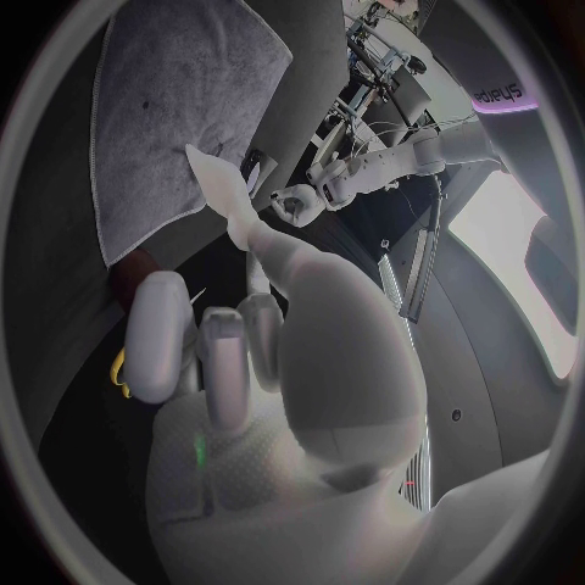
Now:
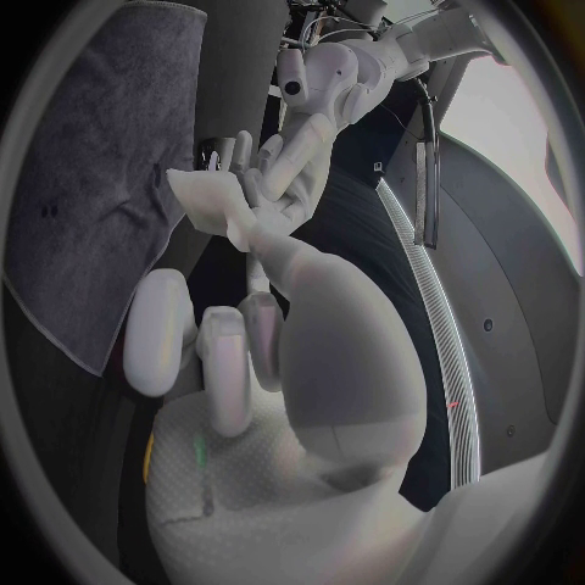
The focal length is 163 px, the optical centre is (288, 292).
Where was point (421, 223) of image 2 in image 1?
[408, 297]
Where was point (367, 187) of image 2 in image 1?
[371, 259]
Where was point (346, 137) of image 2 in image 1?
[364, 207]
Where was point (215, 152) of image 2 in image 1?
[258, 164]
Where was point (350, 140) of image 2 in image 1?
[366, 211]
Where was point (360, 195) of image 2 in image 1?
[363, 263]
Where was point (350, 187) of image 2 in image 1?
[355, 252]
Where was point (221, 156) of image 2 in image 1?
[261, 169]
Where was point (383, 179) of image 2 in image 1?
[386, 256]
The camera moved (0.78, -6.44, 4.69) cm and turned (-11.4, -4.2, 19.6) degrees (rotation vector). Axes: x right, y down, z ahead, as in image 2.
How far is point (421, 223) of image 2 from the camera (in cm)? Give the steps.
Match in image 1: (408, 297)
Lens distortion: too large to triangulate
Estimated depth ≈ 51.1 cm
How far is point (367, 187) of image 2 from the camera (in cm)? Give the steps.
Match in image 1: (371, 259)
Lens distortion: too large to triangulate
Estimated depth ≈ 205.0 cm
